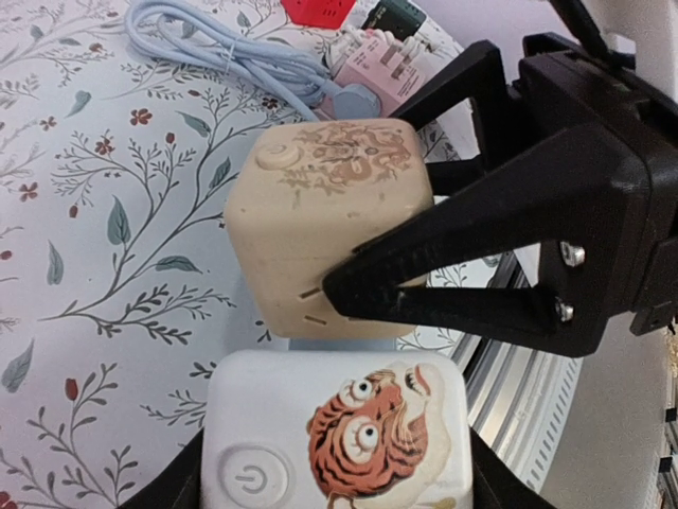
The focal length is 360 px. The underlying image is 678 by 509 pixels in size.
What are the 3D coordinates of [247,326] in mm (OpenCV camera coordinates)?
(-50, 44, 199)

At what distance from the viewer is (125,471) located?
13.7 cm

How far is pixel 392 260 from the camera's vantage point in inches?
3.23

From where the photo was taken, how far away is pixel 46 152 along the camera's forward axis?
176 mm

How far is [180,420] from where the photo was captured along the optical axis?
161 millimetres

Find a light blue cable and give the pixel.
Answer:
[212,42]

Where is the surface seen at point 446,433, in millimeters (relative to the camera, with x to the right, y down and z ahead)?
(22, 37, 64)

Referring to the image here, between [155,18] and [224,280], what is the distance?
25.7cm

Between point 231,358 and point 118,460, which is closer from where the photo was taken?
point 231,358

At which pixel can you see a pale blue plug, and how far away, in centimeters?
(355, 101), 26.0 centimeters

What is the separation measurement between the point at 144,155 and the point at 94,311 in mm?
106

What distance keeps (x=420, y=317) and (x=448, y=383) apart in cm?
2.8

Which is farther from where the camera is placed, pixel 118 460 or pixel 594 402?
pixel 594 402

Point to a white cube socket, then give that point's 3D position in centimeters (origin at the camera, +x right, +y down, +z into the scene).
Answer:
(339,424), at (0.1, 3.4, 6.5)

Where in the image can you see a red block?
[319,10]

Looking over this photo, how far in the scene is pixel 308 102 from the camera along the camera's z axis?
11.02 inches

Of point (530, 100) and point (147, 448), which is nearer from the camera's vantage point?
point (530, 100)

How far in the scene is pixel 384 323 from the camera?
4.35 inches

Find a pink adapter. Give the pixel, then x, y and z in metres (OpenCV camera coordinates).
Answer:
(376,65), at (0.033, -0.147, 0.262)

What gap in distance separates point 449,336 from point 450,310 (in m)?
0.187

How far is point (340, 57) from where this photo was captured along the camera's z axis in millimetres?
269

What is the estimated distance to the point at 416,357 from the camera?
0.072 m

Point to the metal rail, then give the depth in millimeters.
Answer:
[518, 371], 283 millimeters
